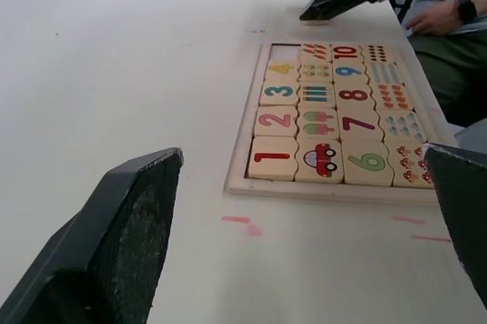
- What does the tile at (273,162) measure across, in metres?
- 0.027 metres
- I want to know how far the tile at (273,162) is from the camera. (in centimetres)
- Depth: 21.7 centimetres.
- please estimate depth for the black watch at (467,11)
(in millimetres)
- Maybe 917 millimetres.
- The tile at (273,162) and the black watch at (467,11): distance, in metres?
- Estimated: 0.916 metres.
